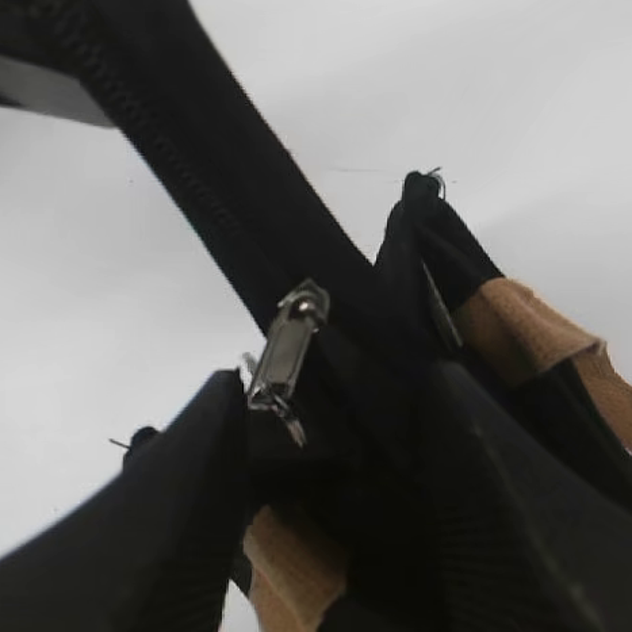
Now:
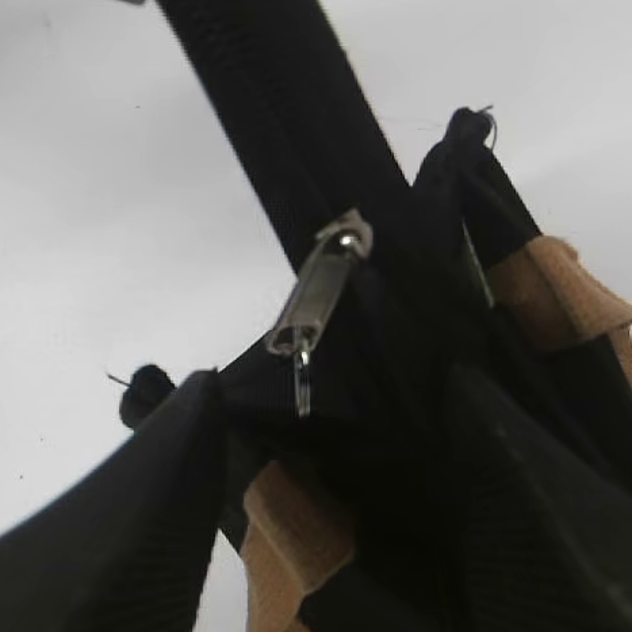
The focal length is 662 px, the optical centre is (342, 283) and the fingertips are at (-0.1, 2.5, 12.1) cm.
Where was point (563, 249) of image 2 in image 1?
[515, 289]
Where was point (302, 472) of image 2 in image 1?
[292, 510]
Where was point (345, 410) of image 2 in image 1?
[329, 454]
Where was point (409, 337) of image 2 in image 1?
[377, 380]
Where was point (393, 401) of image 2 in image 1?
[368, 439]
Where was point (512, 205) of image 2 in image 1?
[467, 252]
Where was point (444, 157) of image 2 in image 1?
[401, 217]
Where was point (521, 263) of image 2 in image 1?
[478, 305]
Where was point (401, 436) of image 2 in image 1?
[378, 470]
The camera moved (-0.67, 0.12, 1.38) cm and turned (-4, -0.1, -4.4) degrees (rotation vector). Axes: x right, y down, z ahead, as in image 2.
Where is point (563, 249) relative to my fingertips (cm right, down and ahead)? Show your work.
In image 1: (515, 289)
Lens distortion: small
With the camera's turn undone = (515, 289) rotated by (4, 0.1, 4.4) degrees = (517, 256)
Parallax in x = 517 - 563 = -46 px
Pixels from centre = 517 - 342 = 175 px
Depth = (focal length * move right - pixels from centre * move ahead) / parallax = (662 * (-0.67) - 175 * 1.38) / (-46) = (-443.54 - 241.5) / (-46) = -685.04 / (-46) = 14.9 cm
Right of the camera = (x - centre x) * depth / focal length = (563 - 342) * 14.9 / 662 = 5.0 cm
Down from the camera = (y - centre y) * depth / focal length = (249 - 283) * 14.9 / 662 = -0.8 cm
Offset = (right, down, depth) - fingertips = (5.0, -0.8, 14.9) - (-0.1, 2.5, 12.1) = (5.1, -3.3, 2.8) cm
Is that point where the fingertips would close? no
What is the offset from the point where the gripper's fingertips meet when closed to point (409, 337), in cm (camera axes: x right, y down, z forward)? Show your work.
In image 1: (377, 380)
Lens distortion: small
With the camera's turn undone = (377, 380) rotated by (4, 0.1, 4.4) degrees = (372, 336)
Parallax in x = 372 - 409 = -37 px
Pixels from centre = 372 - 342 = 30 px
Depth = (focal length * move right - pixels from centre * move ahead) / parallax = (662 * (-0.67) - 30 * 1.38) / (-37) = (-443.54 - 41.4) / (-37) = -484.94 / (-37) = 13.1 cm
Right of the camera = (x - centre x) * depth / focal length = (409 - 342) * 13.1 / 662 = 1.3 cm
Down from the camera = (y - centre y) * depth / focal length = (337 - 283) * 13.1 / 662 = 1.1 cm
Offset = (right, down, depth) - fingertips = (1.3, 1.1, 13.1) - (-0.1, 2.5, 12.1) = (1.4, -1.4, 1.0) cm
Is that point where the fingertips would close? maybe
